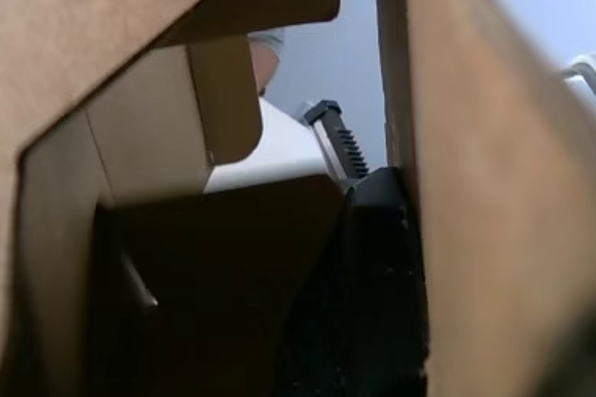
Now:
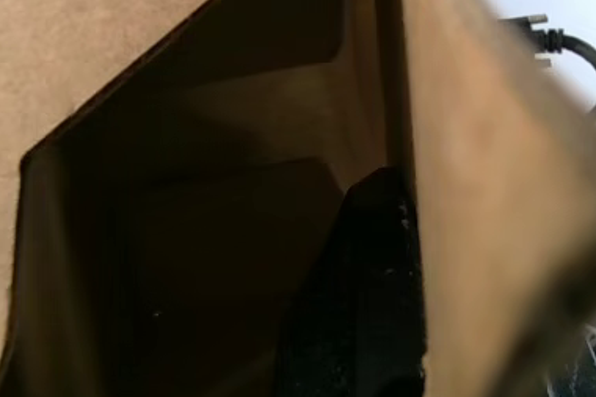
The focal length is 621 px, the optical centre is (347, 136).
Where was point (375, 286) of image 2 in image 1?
on the gripper
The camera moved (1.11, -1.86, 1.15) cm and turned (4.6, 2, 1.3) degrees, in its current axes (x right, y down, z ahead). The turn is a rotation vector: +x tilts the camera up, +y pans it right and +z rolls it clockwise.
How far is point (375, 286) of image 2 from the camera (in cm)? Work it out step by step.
Same point in image 1: it moves with the camera, so can't triangulate
Depth ≈ 6.5 cm
